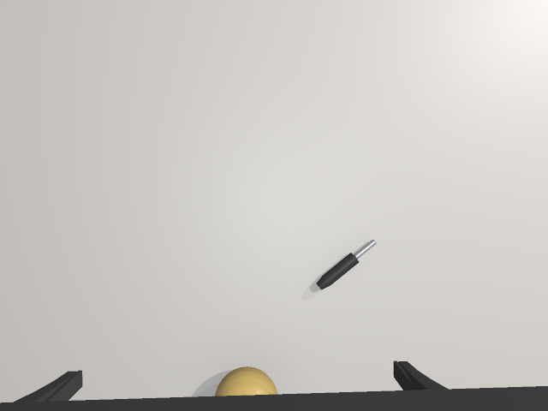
From the plug located at (342, 266) to the ball located at (246, 383) it is 0.100 metres.
In camera coordinates, the plug located at (342, 266) has a depth of 0.322 metres.
Relative to the camera, the ball located at (246, 383) sits at a depth of 0.297 metres.
